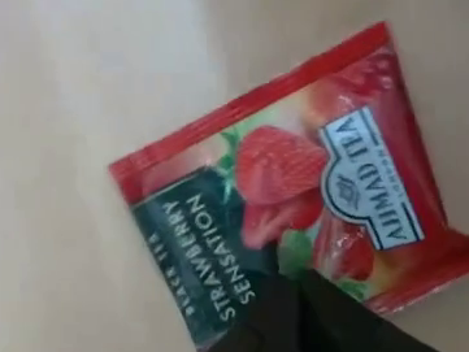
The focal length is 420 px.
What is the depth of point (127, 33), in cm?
10.8
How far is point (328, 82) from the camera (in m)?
0.101
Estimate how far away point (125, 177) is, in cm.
10.6
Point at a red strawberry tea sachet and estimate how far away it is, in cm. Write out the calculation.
Location: (287, 188)
Opposite edges: (165, 277), (423, 148)
Apparent size = sqrt((423 - 165)^2 + (277 - 148)^2) = 288 px
Real size ≈ 6.9 cm
Distance from the camera = focal length * real size / apparent size = 420 * 6.9 / 288 = 10.1 cm
